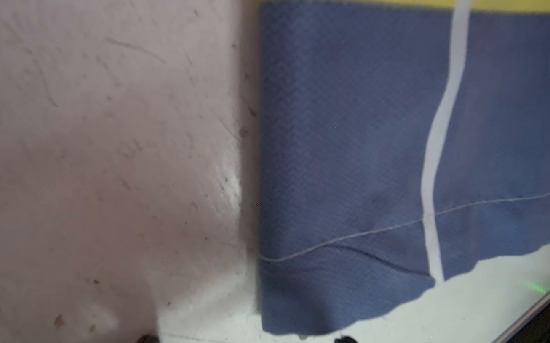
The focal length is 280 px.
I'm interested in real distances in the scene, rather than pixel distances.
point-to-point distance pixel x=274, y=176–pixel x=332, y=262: 41mm
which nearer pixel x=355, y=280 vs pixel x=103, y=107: pixel x=103, y=107
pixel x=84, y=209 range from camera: 70mm
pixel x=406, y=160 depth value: 99mm
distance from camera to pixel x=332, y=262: 104mm
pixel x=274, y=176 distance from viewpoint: 85mm
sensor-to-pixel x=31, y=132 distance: 61mm
